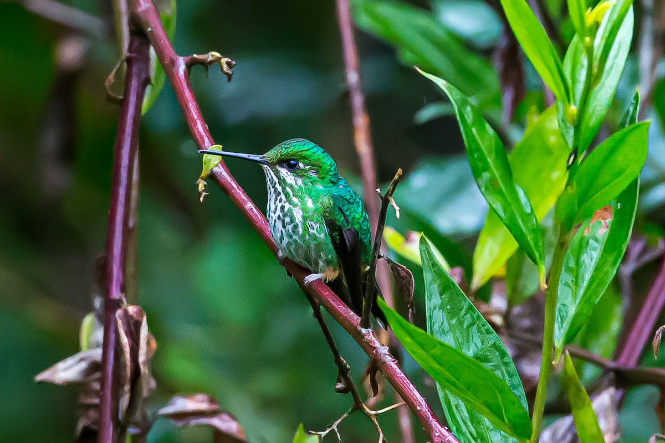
A grasp on the hummingbird seen at (316, 218) requires a jaw opening of about 3.3 cm.
The true length of the green leaf seen at (496, 176), not its pixel size, is 6.6 cm.
When the hummingbird seen at (316, 218) and the green leaf seen at (496, 176) are compared by camera distance, the farther is the hummingbird.
